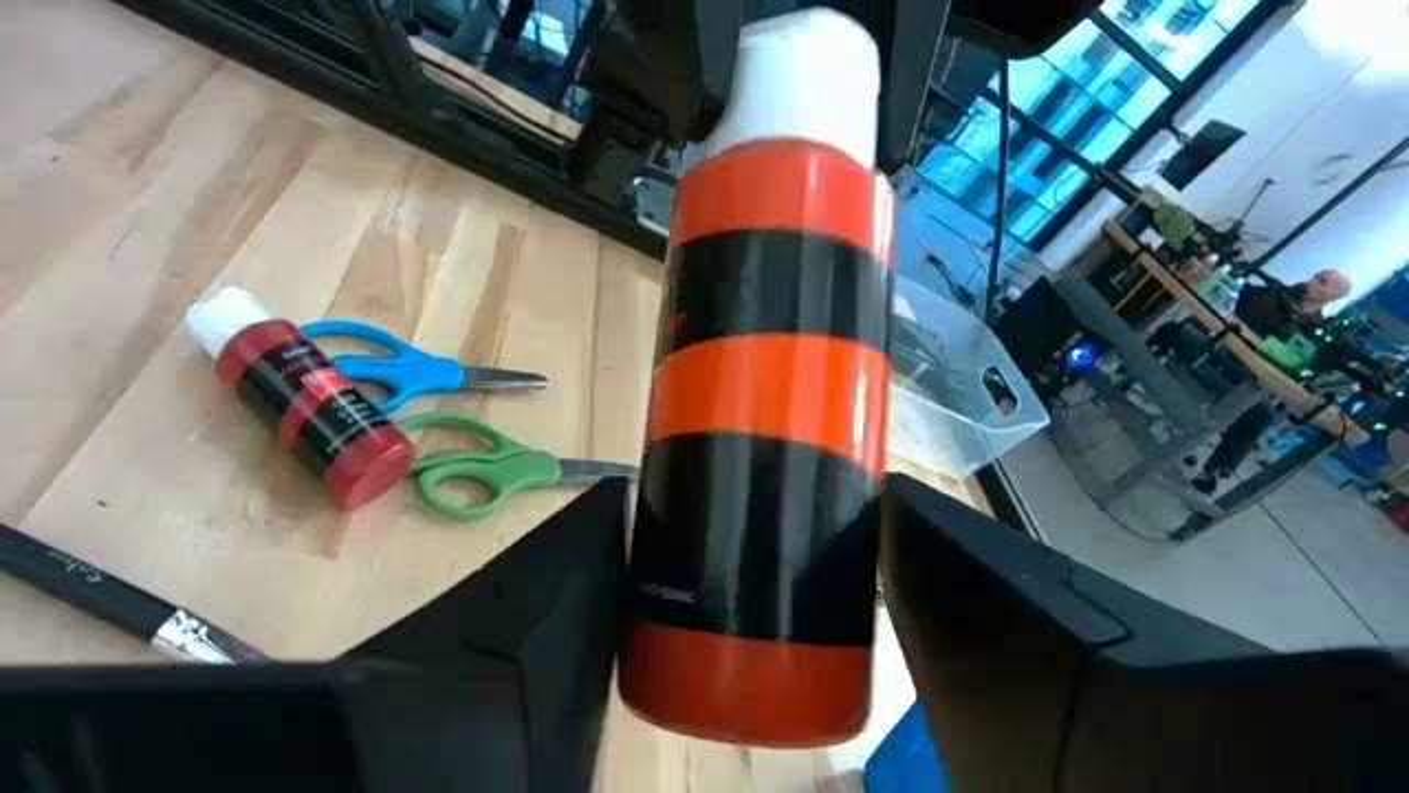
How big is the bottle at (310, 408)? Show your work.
Actual size ≈ 10.1 cm
Endpoints: (204, 302), (389, 487)
Size in the image = √((389 − 204)² + (487 − 302)²) = 262 px
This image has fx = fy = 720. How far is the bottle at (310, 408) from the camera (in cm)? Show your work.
Depth = focal length × actual size / size in the image = 720 × 10.1 / 262 = 27.8 cm
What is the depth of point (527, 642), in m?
0.060
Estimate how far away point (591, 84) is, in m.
0.481
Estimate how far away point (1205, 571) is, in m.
3.047
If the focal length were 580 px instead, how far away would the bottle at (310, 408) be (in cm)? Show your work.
Depth = focal length × actual size / size in the image = 580 × 10.1 / 262 = 22.4 cm
